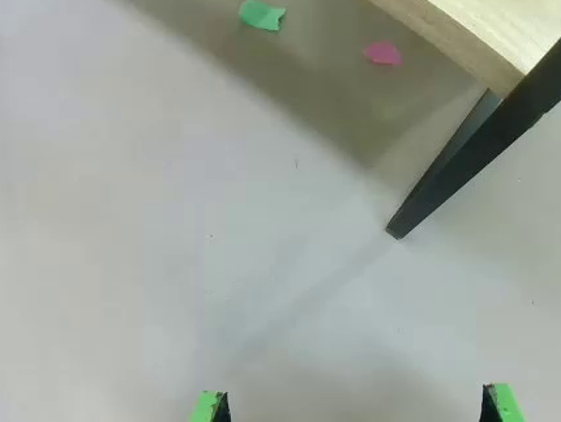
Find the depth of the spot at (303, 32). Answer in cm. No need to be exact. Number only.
30

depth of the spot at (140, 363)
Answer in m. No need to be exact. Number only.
0.24

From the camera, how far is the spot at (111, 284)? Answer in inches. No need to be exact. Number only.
10

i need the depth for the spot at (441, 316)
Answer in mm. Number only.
251

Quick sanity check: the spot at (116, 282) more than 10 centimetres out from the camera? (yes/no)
yes

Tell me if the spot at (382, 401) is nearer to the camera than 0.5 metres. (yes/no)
yes

